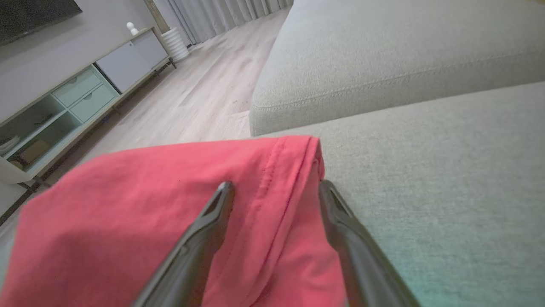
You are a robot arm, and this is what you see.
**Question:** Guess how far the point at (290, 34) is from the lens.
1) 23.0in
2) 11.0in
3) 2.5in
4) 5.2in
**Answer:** 1) 23.0in

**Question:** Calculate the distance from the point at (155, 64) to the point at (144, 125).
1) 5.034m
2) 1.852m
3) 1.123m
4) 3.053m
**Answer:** 3) 1.123m

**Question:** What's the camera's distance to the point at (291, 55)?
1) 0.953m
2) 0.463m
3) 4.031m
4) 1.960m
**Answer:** 2) 0.463m

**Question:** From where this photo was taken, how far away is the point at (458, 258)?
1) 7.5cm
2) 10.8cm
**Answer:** 2) 10.8cm

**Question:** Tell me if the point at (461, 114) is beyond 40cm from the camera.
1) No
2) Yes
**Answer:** 1) No

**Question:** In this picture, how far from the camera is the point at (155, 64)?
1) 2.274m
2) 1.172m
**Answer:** 1) 2.274m

